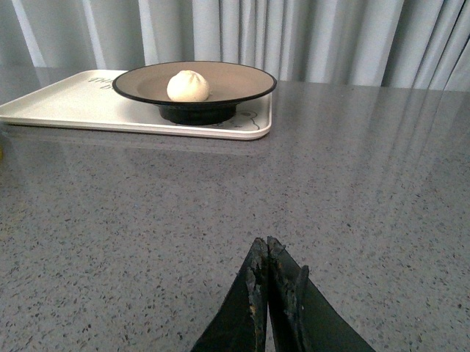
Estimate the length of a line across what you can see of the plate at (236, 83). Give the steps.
Actual size ~ 18.8 cm
Edge pixels: (117, 93), (269, 93)
Size in pixels = 269 - 117 = 152 px
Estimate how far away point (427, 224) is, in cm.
23.6
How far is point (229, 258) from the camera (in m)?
0.200
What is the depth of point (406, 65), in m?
0.581
